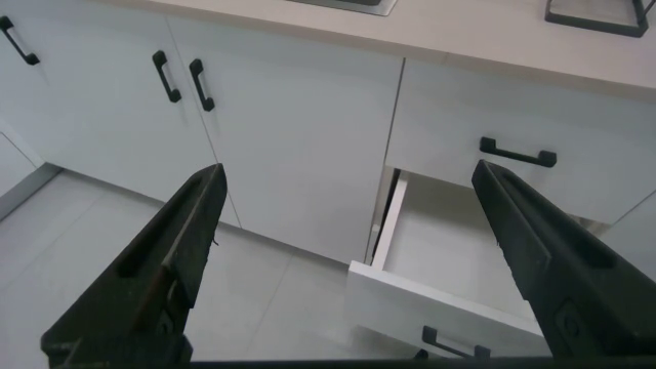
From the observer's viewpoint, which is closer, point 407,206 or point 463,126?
point 463,126

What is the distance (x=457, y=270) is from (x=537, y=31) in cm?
42.6

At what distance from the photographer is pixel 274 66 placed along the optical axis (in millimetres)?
502

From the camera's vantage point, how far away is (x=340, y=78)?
0.48 meters

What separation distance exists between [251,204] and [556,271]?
2.568 feet

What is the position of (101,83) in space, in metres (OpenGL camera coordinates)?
(-0.459, 0.215, -0.686)

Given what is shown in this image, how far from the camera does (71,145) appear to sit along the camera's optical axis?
3.075ft

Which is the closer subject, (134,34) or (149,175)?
(134,34)

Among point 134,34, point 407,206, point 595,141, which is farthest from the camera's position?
point 407,206

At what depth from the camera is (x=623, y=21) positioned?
18.68 inches

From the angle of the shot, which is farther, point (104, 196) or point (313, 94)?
point (104, 196)

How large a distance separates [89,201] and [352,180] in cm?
99.0

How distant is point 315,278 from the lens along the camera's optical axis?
39.15 inches

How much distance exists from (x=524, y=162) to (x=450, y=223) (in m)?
0.27

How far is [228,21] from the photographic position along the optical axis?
452mm

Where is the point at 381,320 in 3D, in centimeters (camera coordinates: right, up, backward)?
(9.6, -22.6, -57.3)

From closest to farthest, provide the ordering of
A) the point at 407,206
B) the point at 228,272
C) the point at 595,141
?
the point at 595,141
the point at 407,206
the point at 228,272

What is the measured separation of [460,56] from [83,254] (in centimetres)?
116.3

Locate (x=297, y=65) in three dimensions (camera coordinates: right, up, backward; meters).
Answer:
(-0.040, 0.178, -0.486)

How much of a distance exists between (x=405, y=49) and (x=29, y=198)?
4.360 ft

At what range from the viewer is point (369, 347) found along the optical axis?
34.80 inches

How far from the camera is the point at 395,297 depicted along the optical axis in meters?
0.49

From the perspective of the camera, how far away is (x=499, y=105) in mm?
425
